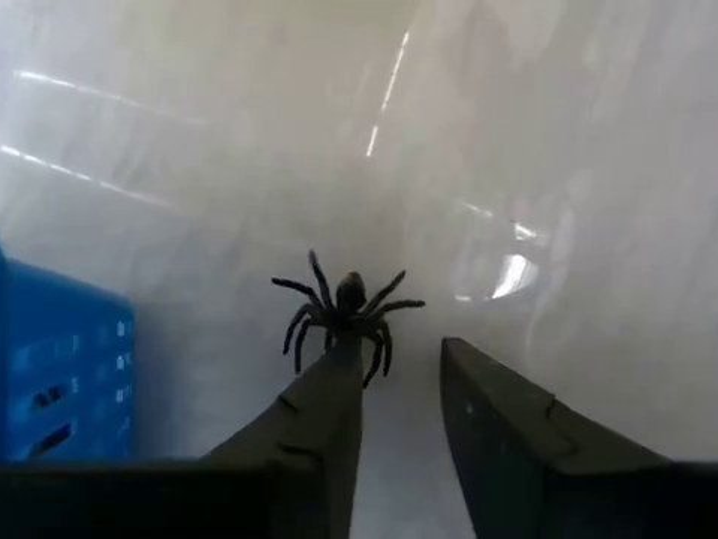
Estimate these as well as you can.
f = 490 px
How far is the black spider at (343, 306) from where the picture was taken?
10.7 cm
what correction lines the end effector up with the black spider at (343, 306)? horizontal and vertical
left 1.4 cm, up 1.2 cm
